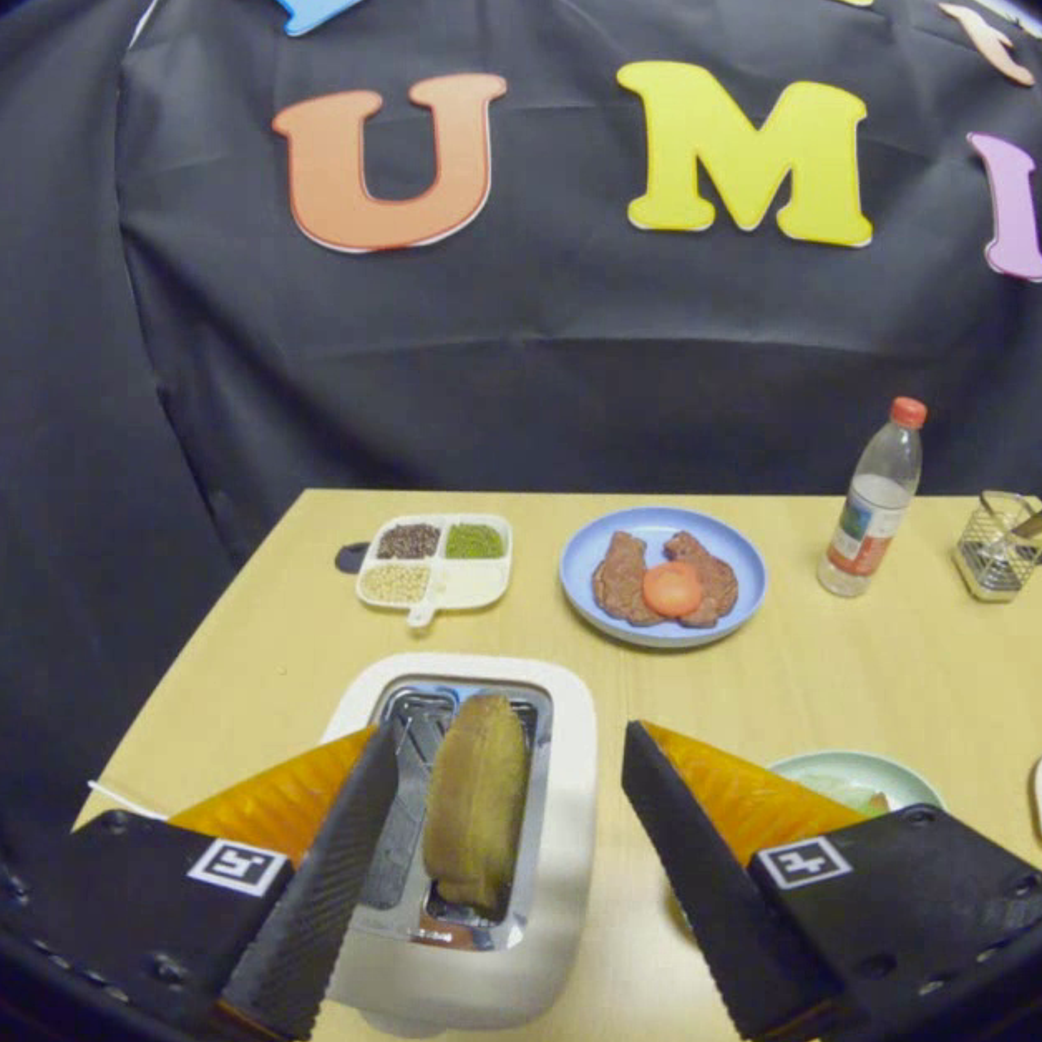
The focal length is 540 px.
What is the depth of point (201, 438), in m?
0.748
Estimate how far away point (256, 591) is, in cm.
52.9
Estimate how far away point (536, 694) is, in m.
0.232
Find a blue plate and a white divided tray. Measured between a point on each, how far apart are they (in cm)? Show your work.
Blue plate: at (651, 520), depth: about 59.7 cm
White divided tray: at (467, 583), depth: about 52.6 cm
Offset across the image: about 21.4 cm
Depth offset = 59.7 - 52.6 = 7.1 cm
Total distance = sqrt(offset across the image^2 + depth offset^2) = sqrt(21.4^2 + 7.1^2) = 22.5 cm
